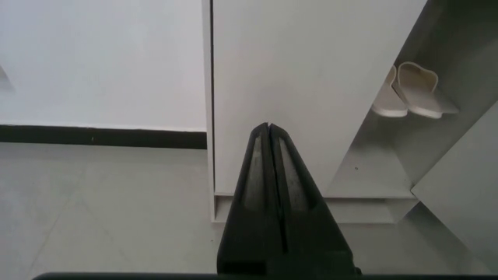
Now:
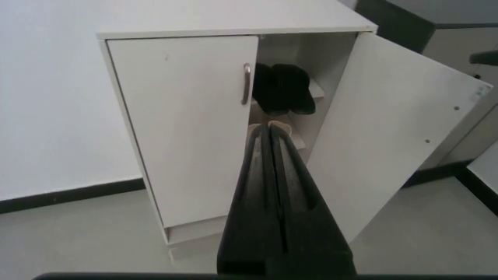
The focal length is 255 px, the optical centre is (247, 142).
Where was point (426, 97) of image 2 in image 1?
out of view
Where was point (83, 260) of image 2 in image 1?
[105, 217]
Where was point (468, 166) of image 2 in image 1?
out of view
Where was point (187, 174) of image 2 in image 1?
[274, 91]
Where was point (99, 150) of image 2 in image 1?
[149, 76]
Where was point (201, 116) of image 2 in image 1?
out of view
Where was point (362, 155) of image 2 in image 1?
out of view
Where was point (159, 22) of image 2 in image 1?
out of view
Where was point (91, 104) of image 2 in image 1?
out of view
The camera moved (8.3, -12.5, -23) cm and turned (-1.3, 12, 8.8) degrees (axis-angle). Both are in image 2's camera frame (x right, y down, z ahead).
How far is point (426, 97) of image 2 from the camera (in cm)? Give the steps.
Same point in image 1: out of view, so can't triangulate
Depth by eye ≈ 37.3 cm
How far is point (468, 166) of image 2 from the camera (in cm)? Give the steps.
Same point in image 1: out of view, so can't triangulate
Depth by eye ≈ 100.1 cm
